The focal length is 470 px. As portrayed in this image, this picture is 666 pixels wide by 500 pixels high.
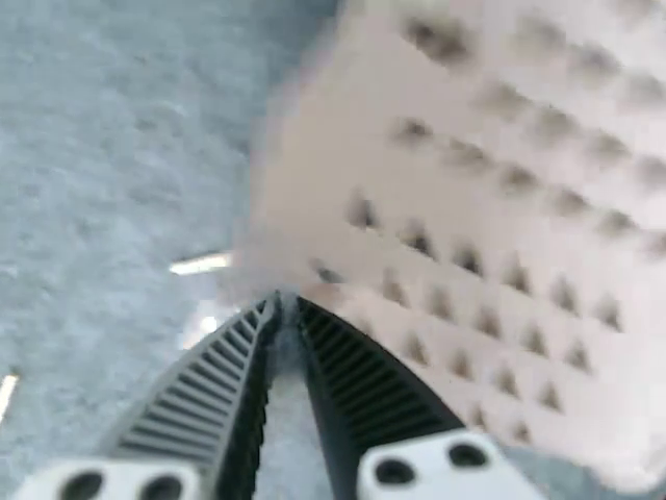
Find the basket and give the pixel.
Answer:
(500, 208)

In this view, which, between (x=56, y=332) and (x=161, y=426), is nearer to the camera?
(x=161, y=426)

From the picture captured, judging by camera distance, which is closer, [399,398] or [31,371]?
[399,398]

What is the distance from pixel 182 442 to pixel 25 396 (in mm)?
195

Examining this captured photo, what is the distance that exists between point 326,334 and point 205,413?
0.118 feet

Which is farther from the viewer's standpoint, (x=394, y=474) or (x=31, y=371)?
(x=31, y=371)

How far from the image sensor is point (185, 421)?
0.09m

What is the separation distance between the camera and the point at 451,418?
0.09 metres

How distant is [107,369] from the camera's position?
0.732 ft

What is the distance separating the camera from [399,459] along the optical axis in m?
0.07

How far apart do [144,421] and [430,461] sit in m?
0.05

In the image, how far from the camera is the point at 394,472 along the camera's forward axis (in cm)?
7.5

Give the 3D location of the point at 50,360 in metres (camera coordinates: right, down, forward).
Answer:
(-0.127, 0.053, 0.221)

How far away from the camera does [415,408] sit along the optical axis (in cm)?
9.0

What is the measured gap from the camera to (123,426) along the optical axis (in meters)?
0.09

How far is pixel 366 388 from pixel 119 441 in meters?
0.05

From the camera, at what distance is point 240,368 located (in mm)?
103

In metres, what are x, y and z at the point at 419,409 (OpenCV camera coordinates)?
(0.018, 0.031, 0.089)
